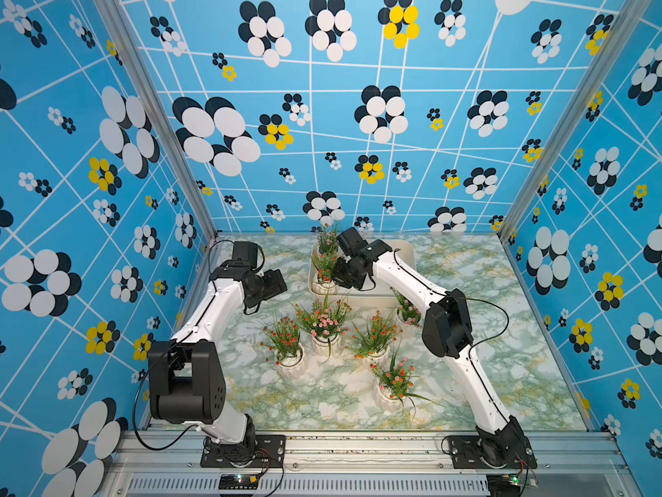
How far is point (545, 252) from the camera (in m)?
1.025
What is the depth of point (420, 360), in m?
0.908
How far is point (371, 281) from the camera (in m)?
0.839
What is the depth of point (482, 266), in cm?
112.3
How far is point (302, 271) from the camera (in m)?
1.127
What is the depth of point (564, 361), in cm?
93.9
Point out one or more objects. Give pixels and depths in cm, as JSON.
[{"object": "potted plant pink centre", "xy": [324, 322], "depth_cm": 80.8}, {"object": "potted plant orange centre", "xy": [374, 343], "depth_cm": 82.0}, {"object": "potted plant front", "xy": [395, 383], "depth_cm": 70.7}]
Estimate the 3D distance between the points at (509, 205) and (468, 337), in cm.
73.3
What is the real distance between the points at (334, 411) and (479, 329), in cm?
51.6
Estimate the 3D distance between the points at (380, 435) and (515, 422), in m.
0.319
